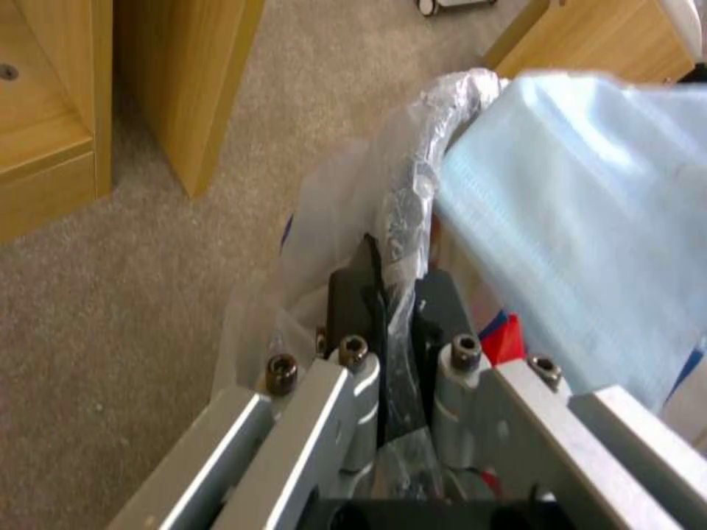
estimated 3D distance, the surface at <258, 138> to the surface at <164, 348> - 0.290m
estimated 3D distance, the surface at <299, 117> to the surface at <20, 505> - 0.526m
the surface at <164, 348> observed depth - 0.416m
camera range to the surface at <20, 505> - 0.316m
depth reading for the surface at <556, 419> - 0.069m
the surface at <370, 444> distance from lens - 0.096m
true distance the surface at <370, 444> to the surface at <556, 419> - 0.046m
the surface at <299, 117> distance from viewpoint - 0.644m
